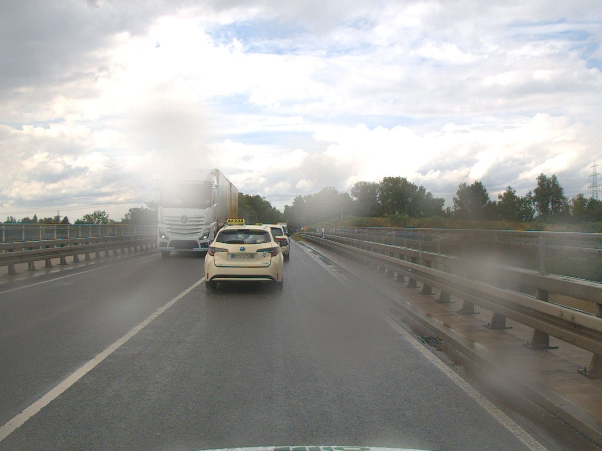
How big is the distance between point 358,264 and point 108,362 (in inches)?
595

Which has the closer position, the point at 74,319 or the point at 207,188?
the point at 74,319

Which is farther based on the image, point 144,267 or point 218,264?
point 144,267

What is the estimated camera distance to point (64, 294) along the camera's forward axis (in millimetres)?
12510

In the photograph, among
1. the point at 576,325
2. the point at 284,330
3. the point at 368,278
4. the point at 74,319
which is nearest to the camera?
the point at 576,325

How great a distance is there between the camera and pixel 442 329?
8511mm

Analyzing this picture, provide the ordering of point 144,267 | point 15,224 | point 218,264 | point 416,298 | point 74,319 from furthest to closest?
point 15,224 > point 144,267 > point 218,264 > point 416,298 > point 74,319

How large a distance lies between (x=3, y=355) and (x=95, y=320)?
236 centimetres

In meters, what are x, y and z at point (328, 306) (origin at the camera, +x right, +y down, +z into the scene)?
(0.51, 1.41, 11.18)

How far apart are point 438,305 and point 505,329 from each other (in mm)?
2458

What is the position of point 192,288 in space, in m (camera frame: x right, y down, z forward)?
(-2.49, 1.38, 13.83)

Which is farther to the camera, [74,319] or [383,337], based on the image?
[74,319]

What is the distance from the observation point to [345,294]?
514 inches

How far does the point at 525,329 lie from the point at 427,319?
1.63 m

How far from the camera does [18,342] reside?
7589 mm

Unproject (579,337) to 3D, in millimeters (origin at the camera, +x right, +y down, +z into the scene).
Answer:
(2582, 988, 5676)

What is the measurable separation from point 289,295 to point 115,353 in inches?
232

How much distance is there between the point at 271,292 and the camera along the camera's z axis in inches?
522

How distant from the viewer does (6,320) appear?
364 inches

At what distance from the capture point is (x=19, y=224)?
2422 cm

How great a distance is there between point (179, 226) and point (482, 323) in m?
21.0

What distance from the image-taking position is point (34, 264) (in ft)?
57.6

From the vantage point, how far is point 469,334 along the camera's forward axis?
7.99 m
